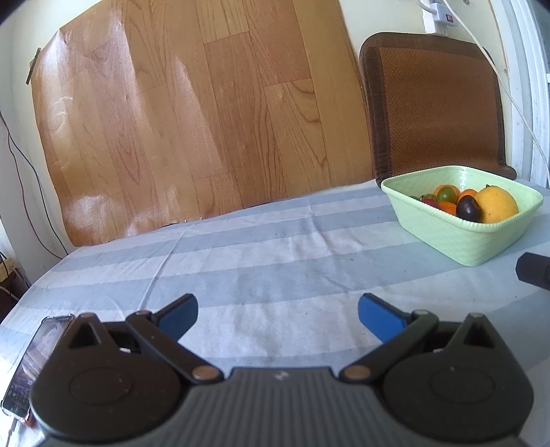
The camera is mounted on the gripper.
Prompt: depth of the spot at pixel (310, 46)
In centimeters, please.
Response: The depth is 36.5 cm.

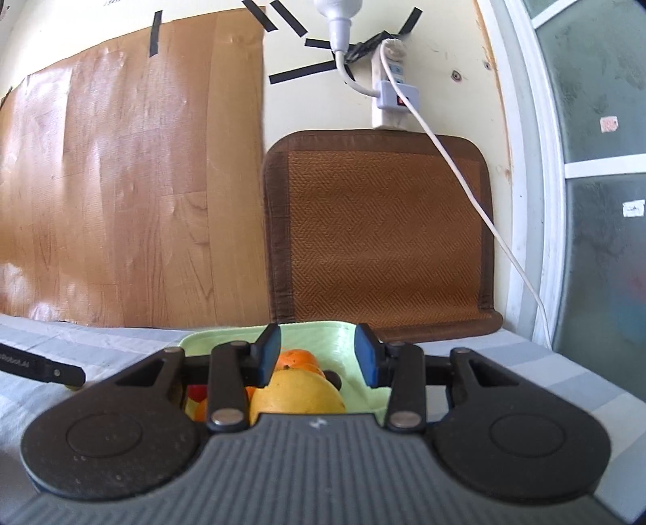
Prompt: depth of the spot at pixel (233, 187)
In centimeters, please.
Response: The depth is 43.9 cm.

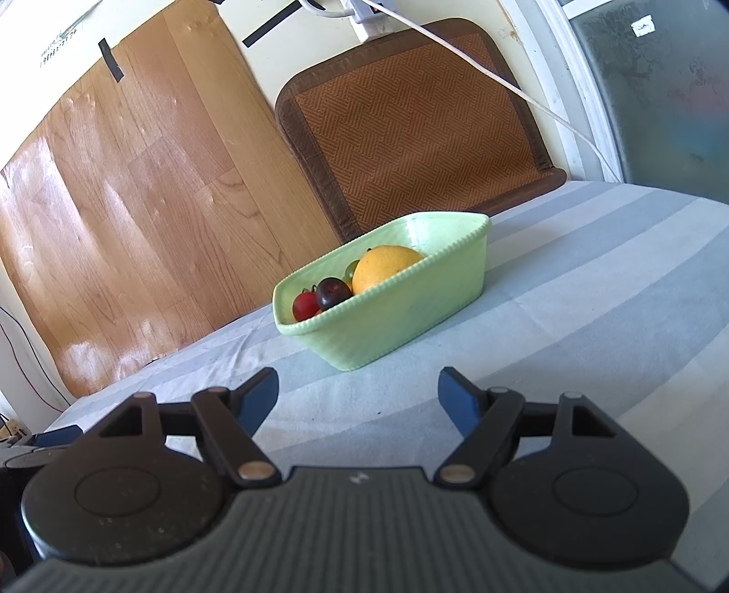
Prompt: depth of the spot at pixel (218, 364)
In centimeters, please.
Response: The depth is 37.4 cm.

